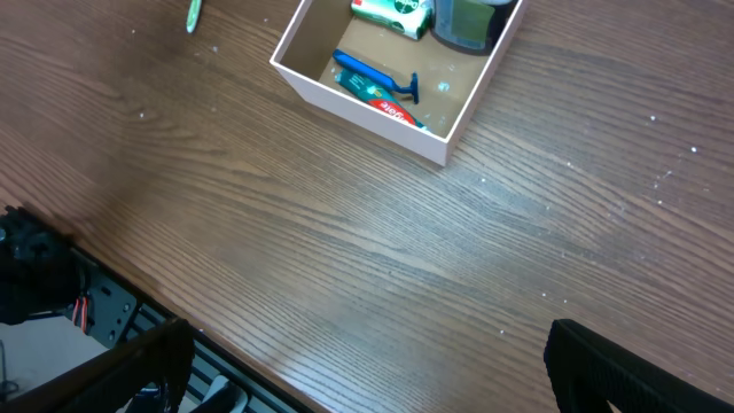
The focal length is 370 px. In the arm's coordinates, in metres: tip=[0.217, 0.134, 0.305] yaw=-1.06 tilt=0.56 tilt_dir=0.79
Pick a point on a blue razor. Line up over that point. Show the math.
Blue razor: at (362, 69)
Where the gripper would land: (414, 266)
Gap right in the image ≈ -0.055 m
Gap up in the image ≈ 0.219 m
Image right, in the arm's axes = (cos(yaw), sin(yaw)) = (cos(-1.06), sin(-1.06)) = (0.489, -0.872)
Image up, in the arm's axes = (-sin(yaw), cos(yaw)) = (0.872, 0.489)
Move = gap right × image right + gap up × image up = -0.055 × (0.489, -0.872) + 0.219 × (0.872, 0.489) = (0.164, 0.155) m
Goal = tip + move = (0.217, 0.134) + (0.164, 0.155) = (0.381, 0.289) m
Distance to move = √(0.164² + 0.155²) = 0.226 m
Lined up before the move (within 0.02 m)? 0.226 ≥ 0.02, so no
